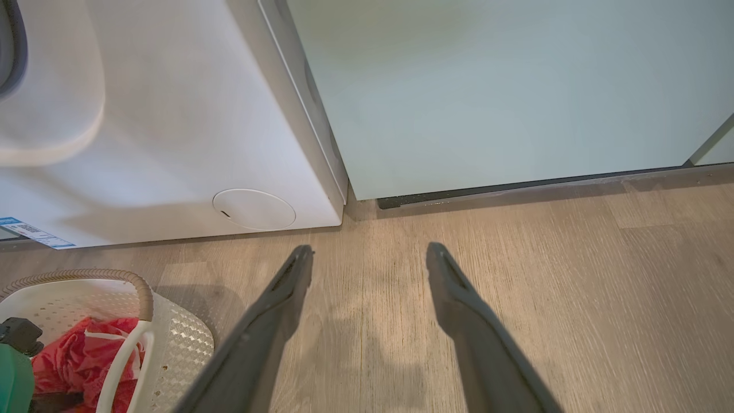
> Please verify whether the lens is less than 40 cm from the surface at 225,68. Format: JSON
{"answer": true}
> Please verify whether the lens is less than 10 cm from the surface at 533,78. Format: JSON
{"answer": false}
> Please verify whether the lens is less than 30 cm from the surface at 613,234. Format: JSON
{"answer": false}
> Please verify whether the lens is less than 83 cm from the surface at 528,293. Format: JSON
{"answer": true}
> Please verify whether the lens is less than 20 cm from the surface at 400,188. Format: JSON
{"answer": false}
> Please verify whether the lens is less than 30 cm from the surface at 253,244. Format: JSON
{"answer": false}
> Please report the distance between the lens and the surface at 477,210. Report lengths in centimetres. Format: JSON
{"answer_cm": 43.7}
